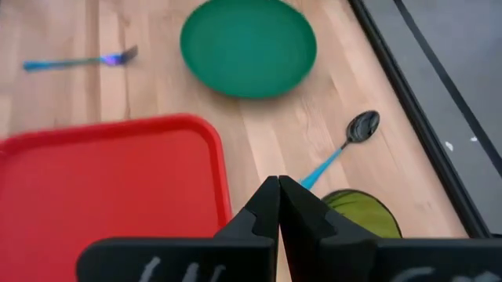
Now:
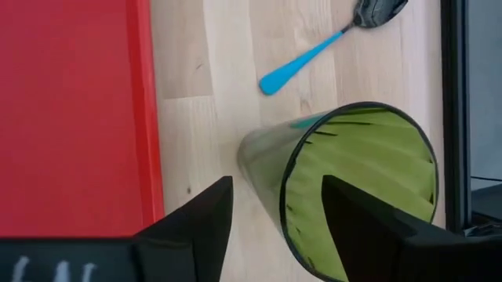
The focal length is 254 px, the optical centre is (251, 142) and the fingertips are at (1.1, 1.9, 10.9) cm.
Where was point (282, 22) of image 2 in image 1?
[301, 150]
